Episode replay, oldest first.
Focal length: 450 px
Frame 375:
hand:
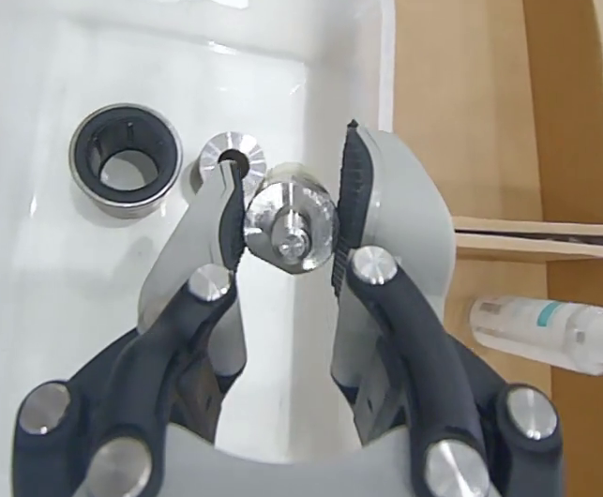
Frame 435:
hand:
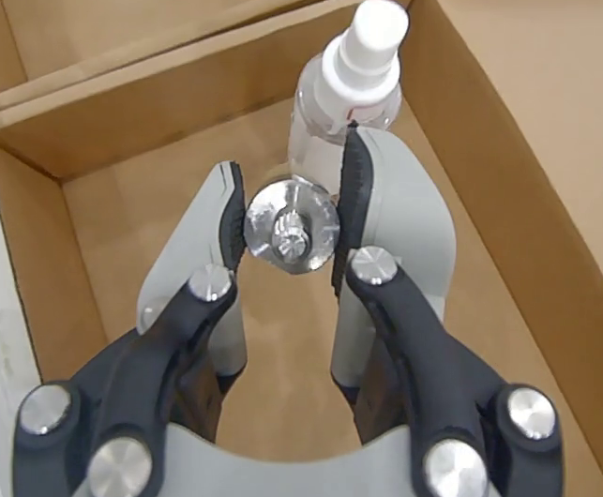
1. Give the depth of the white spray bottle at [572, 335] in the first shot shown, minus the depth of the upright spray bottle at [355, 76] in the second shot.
5.4 inches
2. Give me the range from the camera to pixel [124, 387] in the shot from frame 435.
2.9 inches
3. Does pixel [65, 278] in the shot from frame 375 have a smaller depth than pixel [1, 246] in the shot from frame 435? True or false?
false
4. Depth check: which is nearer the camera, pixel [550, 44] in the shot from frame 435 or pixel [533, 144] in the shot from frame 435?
pixel [533, 144] in the shot from frame 435
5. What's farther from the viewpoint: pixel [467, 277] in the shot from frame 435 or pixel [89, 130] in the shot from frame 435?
pixel [467, 277] in the shot from frame 435
